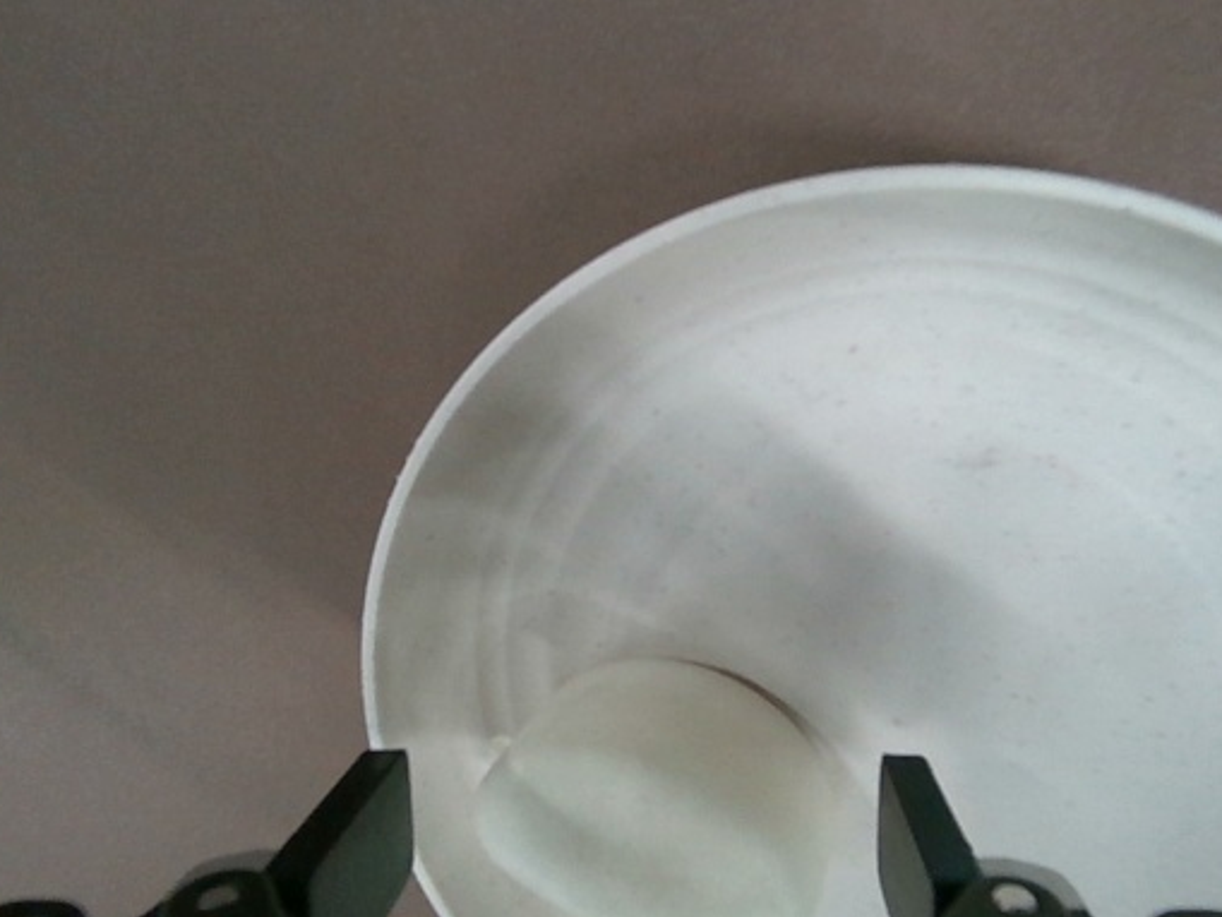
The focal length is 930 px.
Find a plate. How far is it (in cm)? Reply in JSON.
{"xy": [1007, 481], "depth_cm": 15.5}
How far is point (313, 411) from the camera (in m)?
0.188
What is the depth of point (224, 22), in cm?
16.7
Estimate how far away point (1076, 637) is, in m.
0.160
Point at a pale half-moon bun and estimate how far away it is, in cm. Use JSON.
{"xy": [659, 805], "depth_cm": 16.0}
